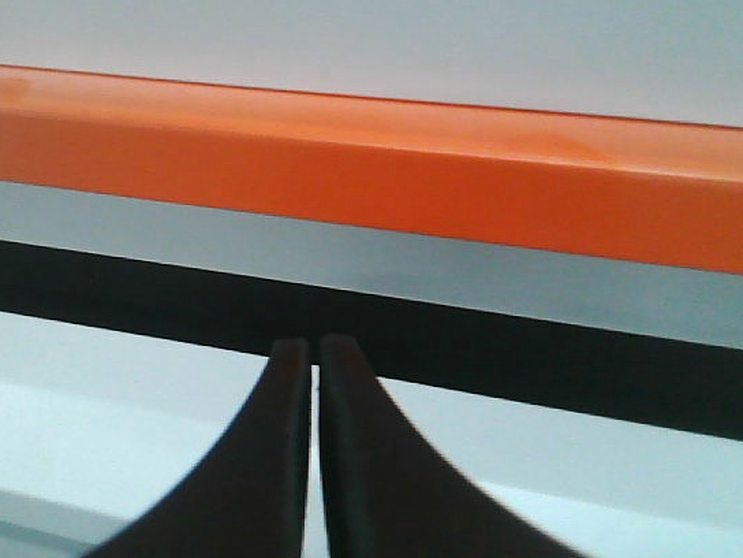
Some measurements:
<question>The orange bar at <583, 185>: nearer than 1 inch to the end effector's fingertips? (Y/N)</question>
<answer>N.</answer>
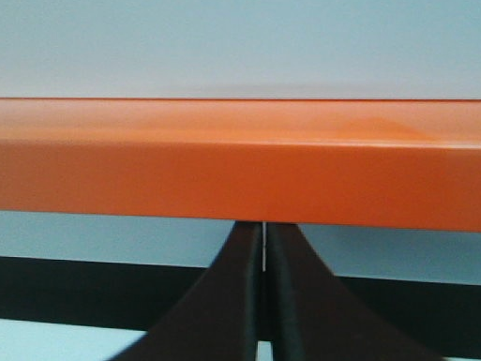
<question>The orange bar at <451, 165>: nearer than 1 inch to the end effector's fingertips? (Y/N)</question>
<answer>N.</answer>
